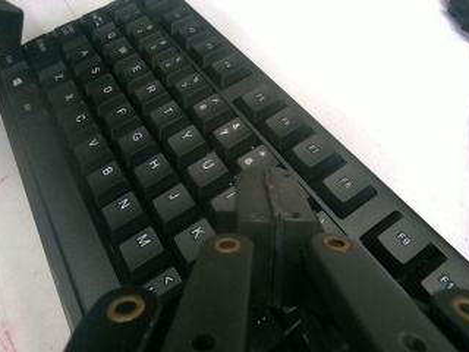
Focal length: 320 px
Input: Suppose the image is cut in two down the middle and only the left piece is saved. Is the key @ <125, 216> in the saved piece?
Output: yes
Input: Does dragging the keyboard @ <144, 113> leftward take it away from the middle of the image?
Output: yes
